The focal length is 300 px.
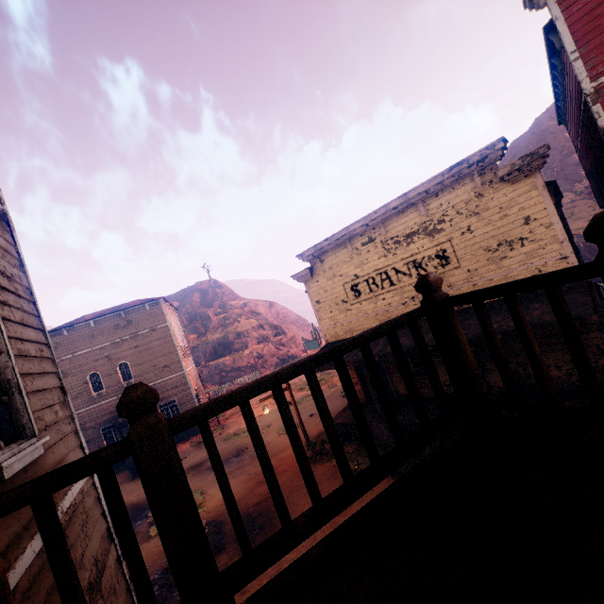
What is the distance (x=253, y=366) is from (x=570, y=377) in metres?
36.5

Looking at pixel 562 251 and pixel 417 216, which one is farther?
pixel 417 216

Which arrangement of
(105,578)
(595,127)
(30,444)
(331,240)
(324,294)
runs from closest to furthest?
(30,444), (105,578), (595,127), (331,240), (324,294)

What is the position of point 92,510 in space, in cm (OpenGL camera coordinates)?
(-274, -273, -396)

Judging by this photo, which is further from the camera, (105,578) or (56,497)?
(105,578)

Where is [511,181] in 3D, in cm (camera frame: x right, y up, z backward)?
(640, 367, -920)

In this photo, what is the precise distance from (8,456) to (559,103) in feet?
67.4

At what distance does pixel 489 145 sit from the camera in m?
9.11

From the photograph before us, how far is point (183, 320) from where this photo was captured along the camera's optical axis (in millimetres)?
61438

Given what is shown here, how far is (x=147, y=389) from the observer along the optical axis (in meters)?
1.27

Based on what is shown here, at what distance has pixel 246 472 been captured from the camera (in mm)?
14211

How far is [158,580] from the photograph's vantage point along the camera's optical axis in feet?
30.1

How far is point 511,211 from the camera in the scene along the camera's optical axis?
30.8 feet

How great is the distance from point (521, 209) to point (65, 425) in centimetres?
1200

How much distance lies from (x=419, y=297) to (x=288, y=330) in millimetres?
39052

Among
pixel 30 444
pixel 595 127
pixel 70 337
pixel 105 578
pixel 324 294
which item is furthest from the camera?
pixel 70 337

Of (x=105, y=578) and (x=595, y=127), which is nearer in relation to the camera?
(x=105, y=578)

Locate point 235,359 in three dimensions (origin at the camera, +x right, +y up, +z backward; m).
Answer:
(-9.43, -8.09, -42.81)

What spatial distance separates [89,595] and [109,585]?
672 millimetres

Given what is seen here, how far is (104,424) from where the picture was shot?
864 inches

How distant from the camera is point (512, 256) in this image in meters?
9.61

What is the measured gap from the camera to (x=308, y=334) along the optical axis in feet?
212

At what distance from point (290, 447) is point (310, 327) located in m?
53.9
